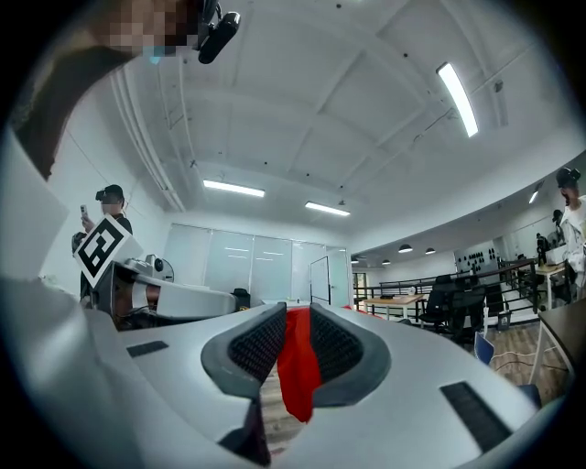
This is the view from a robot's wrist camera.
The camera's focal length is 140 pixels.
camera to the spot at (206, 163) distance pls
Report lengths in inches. ~109.2 in
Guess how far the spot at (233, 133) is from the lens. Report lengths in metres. ~2.297 m
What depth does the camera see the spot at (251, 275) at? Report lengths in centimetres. ~337.7 cm
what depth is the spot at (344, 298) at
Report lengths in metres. ~4.171 m
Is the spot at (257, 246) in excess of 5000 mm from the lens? No
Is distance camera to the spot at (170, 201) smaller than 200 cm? No
